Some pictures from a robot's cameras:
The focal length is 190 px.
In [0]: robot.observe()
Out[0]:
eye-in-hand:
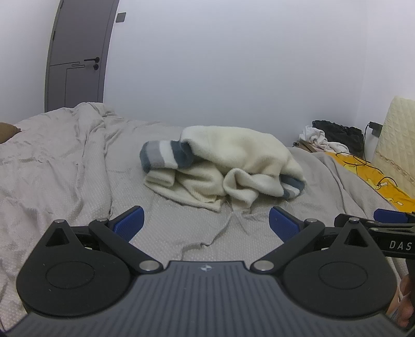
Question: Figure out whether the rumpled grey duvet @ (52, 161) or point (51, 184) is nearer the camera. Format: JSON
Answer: {"estimate": "point (51, 184)"}

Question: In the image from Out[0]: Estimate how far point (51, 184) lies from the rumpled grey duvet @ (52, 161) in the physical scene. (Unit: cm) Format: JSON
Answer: {"estimate_cm": 12.4}

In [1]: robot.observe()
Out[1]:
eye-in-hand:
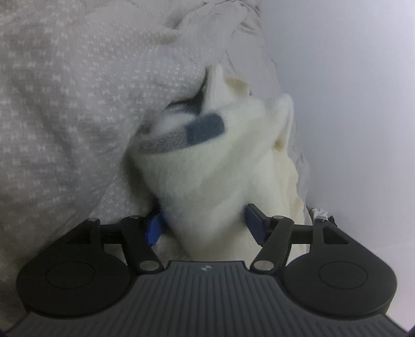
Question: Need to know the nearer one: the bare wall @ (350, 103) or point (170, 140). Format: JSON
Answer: {"estimate": "point (170, 140)"}

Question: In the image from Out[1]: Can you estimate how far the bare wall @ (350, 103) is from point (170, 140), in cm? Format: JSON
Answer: {"estimate_cm": 137.9}

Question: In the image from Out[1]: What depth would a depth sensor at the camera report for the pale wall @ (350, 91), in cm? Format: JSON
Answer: {"estimate_cm": 96.9}

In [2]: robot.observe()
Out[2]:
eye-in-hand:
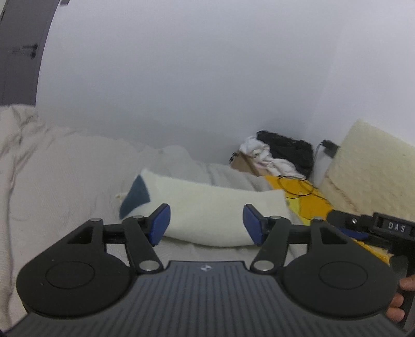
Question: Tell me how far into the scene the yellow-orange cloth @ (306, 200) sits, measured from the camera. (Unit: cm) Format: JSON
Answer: {"estimate_cm": 88.7}

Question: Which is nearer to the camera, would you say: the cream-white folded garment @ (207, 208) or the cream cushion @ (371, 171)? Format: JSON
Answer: {"estimate": "cream-white folded garment"}

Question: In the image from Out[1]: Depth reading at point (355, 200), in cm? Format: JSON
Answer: {"estimate_cm": 117.8}

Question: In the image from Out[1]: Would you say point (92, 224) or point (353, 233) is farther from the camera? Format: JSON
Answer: {"estimate": "point (353, 233)"}

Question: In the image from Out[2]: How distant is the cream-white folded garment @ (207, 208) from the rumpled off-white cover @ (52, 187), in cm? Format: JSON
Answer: {"estimate_cm": 49.0}

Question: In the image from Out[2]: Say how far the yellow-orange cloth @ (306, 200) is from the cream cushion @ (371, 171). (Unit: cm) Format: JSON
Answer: {"estimate_cm": 39.0}

